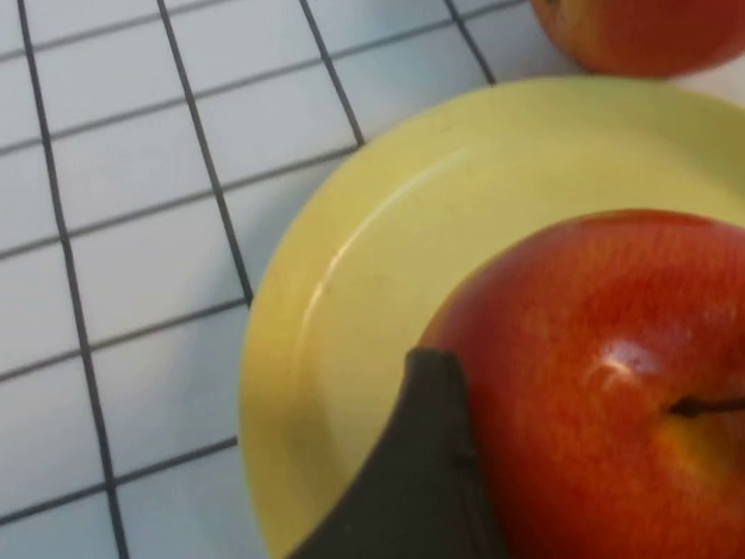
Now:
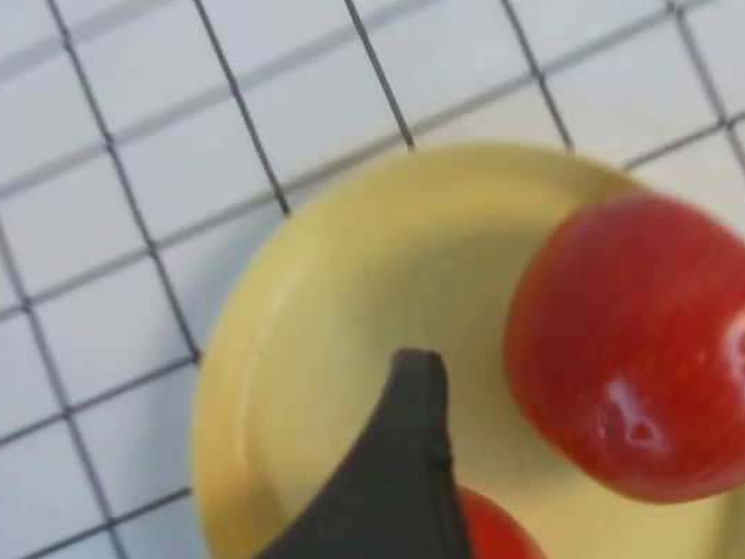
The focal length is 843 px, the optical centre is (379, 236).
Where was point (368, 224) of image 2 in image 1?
[458, 170]
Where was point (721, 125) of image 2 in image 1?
out of view
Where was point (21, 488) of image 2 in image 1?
[17, 434]
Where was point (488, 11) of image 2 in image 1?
out of view
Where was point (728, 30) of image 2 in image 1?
out of view
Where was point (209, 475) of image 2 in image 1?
[255, 404]
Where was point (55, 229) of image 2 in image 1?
[118, 165]
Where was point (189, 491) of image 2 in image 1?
[220, 447]
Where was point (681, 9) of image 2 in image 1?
out of view
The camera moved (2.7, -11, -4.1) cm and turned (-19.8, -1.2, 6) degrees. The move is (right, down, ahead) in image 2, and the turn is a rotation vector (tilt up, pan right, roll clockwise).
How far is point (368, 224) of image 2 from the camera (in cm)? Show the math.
Same point in image 1: (458, 170)
Lens distortion: small
Corrected for the turn = (458, 170) rotated by (19.8, 1.2, -6) degrees = (460, -154)
Parallax in y = -154 − 224 = -378 px
Pixels from centre = -154 − 236 = -390 px
Depth = (focal length × move down − pixels from centre × move ahead) ÷ parallax = (843 × (-11) − (-390) × (-4.1)) ÷ (-378) = (-9273 − 1599) ÷ (-378) = -10872 ÷ (-378) = 28.8 cm
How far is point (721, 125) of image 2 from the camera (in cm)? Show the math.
Same point in image 1: out of view, so can't triangulate
Estimated depth ≈ 27.8 cm
